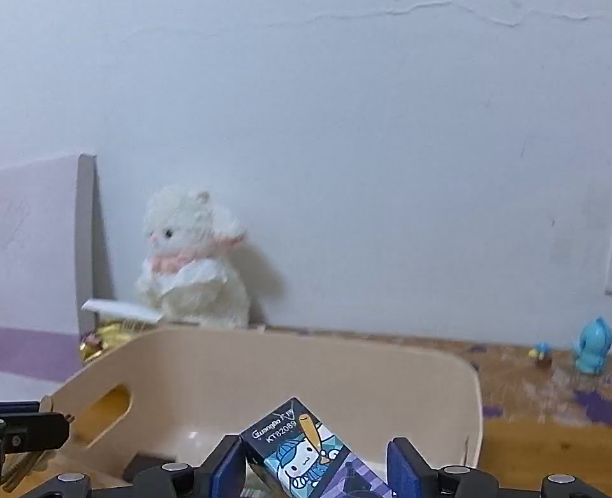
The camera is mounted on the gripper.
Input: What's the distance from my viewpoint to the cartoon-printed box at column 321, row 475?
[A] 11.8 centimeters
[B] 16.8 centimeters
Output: [A] 11.8 centimeters
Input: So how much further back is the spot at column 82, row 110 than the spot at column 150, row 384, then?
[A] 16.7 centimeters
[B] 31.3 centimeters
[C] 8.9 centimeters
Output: [B] 31.3 centimeters
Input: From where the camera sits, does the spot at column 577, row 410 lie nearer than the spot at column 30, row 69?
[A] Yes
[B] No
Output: [A] Yes
